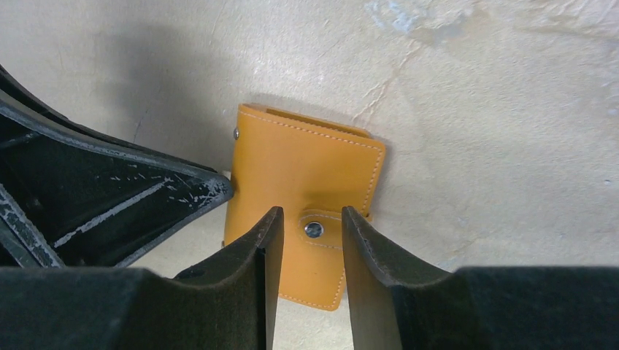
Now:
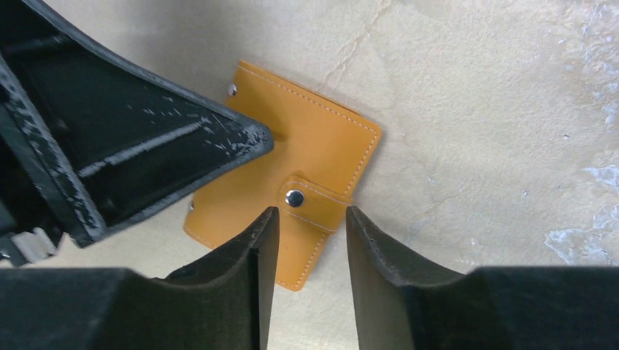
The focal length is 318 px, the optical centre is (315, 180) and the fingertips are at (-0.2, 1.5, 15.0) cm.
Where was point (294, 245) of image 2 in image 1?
[321, 270]
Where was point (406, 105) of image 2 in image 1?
[436, 148]
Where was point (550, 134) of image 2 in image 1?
[590, 179]
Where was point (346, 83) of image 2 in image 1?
[374, 126]
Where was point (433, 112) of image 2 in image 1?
[463, 155]
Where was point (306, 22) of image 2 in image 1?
[333, 67]
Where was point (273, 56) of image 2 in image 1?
[300, 100]
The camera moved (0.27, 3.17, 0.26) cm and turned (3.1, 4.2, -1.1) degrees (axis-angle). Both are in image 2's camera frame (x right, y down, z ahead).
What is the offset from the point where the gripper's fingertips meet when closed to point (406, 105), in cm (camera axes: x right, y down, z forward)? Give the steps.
Match in image 1: (436, 148)
Lens distortion: small
With the camera's turn undone = (436, 148) rotated by (-3.1, -4.2, 1.1) degrees = (410, 168)
Parallax in y = 168 - 105 = 63 px
Pixels from centre = 168 - 180 = -12 px
Depth = (focal length × move down - pixels from centre × move ahead) / parallax = (318 × 3.17 - (-12) × 0.26) / 63 = (1008.06 - (-3.12)) / 63 = 1011.18 / 63 = 16.1 cm
Right of the camera = (x - centre x) × depth / focal length = (406 - 315) × 16.1 / 318 = 4.6 cm
Down from the camera = (y - centre y) × depth / focal length = (105 - 180) × 16.1 / 318 = -3.8 cm
Offset = (right, down, depth) - fingertips = (4.6, -3.8, 16.1) - (-0.2, 1.5, 15.0) = (4.8, -5.3, 1.1) cm
Would closing now pinch that exact spot? no
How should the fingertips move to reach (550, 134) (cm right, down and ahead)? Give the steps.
Match in image 1: (590, 179)
Lens distortion: small
With the camera's turn undone = (590, 179) rotated by (-3.1, -4.2, 1.1) degrees = (552, 201)
Parallax in y = 201 - 134 = 67 px
Pixels from centre = 201 - 180 = 21 px
Depth = (focal length × move down - pixels from centre × move ahead) / parallax = (318 × 3.17 - 21 × 0.26) / 67 = (1008.06 - 5.46) / 67 = 1002.6 / 67 = 15.0 cm
Right of the camera ≈ 11.3 cm
Down from the camera ≈ -2.2 cm
Offset = (right, down, depth) - fingertips = (11.3, -2.2, 15.0) - (-0.2, 1.5, 15.0) = (11.5, -3.7, 0.0) cm
Would closing now pinch that exact spot? no
